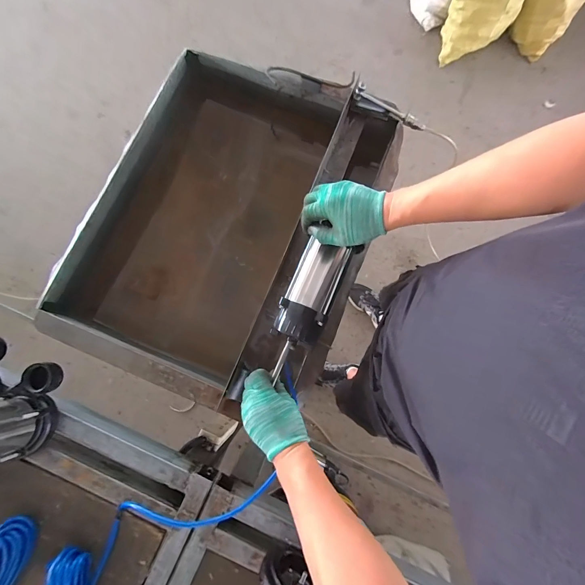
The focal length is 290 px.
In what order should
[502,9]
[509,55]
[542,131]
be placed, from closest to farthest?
1. [542,131]
2. [502,9]
3. [509,55]

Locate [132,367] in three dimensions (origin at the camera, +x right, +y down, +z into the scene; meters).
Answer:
(-0.318, 0.150, 0.585)

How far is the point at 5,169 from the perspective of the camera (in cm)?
170.1

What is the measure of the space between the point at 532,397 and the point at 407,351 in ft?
0.602

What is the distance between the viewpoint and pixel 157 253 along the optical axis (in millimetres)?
796

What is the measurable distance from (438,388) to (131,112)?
1.986 metres

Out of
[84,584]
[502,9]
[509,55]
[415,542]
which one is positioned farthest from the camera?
[509,55]

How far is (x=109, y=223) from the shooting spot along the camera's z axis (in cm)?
72.7

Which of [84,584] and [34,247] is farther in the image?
[34,247]

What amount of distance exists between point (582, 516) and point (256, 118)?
0.988 m

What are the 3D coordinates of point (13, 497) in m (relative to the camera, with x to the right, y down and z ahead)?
(-0.517, 0.380, 0.547)

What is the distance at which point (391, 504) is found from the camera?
129.1 centimetres

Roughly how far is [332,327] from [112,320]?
552mm

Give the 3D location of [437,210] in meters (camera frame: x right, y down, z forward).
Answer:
(0.195, -0.111, 0.396)

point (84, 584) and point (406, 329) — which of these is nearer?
point (406, 329)

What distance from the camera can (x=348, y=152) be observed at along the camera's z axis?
2.189ft

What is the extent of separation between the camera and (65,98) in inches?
63.47

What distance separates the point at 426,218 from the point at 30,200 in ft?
6.642

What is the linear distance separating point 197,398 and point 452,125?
5.939 feet

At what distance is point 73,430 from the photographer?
1.883 feet

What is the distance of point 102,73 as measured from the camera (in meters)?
1.579

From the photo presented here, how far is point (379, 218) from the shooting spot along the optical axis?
1.418 ft

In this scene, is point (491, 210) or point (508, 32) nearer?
point (491, 210)
